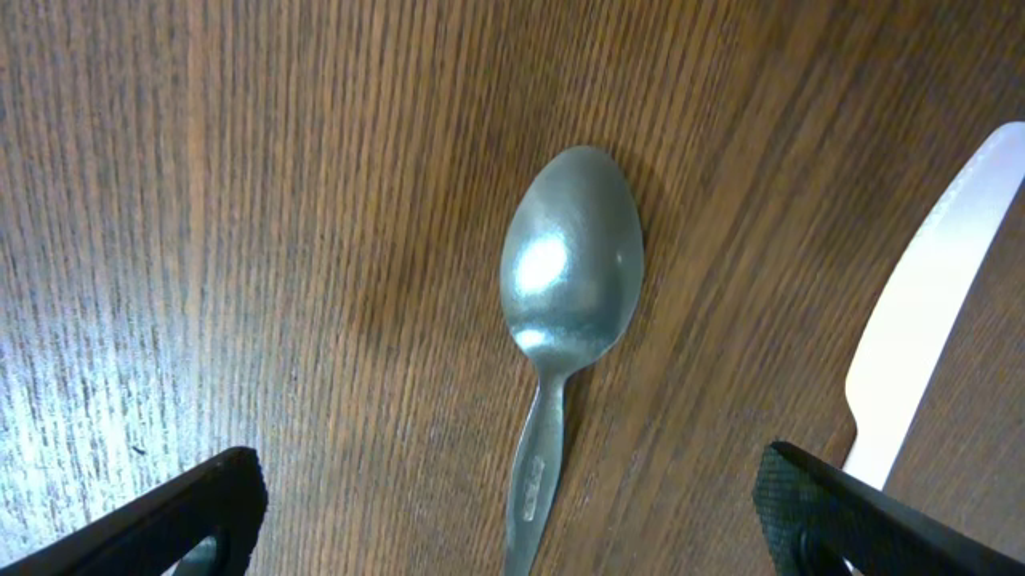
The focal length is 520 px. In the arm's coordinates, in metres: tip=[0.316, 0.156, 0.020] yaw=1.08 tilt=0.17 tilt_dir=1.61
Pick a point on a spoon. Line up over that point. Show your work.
Spoon: pixel (574, 247)
Going straight down, the gripper lands at: (491, 383)
Gap right in the image ≈ 0.014 m
Gap up in the image ≈ 0.037 m
Image right, in the arm's axes = (cos(yaw), sin(yaw)) = (cos(1.08), sin(1.08)) = (0.471, 0.882)
Image up, in the arm's axes = (-sin(yaw), cos(yaw)) = (-0.882, 0.471)
Move = gap right × image right + gap up × image up = 0.014 × (0.471, 0.882) + 0.037 × (-0.882, 0.471) = (-0.026, 0.030) m
Target = tip + move = (0.316, 0.156) + (-0.026, 0.030) = (0.290, 0.186) m
Length of the move = √((-0.026)² + 0.030²) = 0.040 m
Lined up to begin with (within 0.02 m)? 0.040 ≥ 0.02, so no
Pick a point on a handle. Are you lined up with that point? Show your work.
Handle: pixel (538, 453)
Going straight down, the gripper lands at: (491, 383)
Gap right in the image ≈ 0.010 m
Gap up in the image ≈ -0.015 m
Image right, in the arm's axes = (cos(yaw), sin(yaw)) = (cos(1.08), sin(1.08)) = (0.471, 0.882)
Image up, in the arm's axes = (-sin(yaw), cos(yaw)) = (-0.882, 0.471)
Move = gap right × image right + gap up × image up = 0.010 × (0.471, 0.882) + (-0.015) × (-0.882, 0.471) = (0.018, 0.002) m
Target = tip + move = (0.316, 0.156) + (0.018, 0.002) = (0.334, 0.158) m
Length of the move = √(0.018² + 0.002²) = 0.018 m
Lined up (within 0.02 m)? 0.018 < 0.02, so yes
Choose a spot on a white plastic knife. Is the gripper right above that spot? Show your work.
White plastic knife: pixel (916, 311)
Going straight down, the gripper lands at: (491, 383)
Gap right in the image ≈ 0.110 m
Gap up in the image ≈ 0.013 m
Image right, in the arm's axes = (cos(yaw), sin(yaw)) = (cos(1.08), sin(1.08)) = (0.471, 0.882)
Image up, in the arm's axes = (-sin(yaw), cos(yaw)) = (-0.882, 0.471)
Move = gap right × image right + gap up × image up = 0.110 × (0.471, 0.882) + 0.013 × (-0.882, 0.471) = (0.040, 0.103) m
Target = tip + move = (0.316, 0.156) + (0.040, 0.103) = (0.356, 0.259) m
Length of the move = √(0.040² + 0.103²) = 0.110 m
Lined up (within 0.02 m)? 0.110 ≥ 0.02, so no
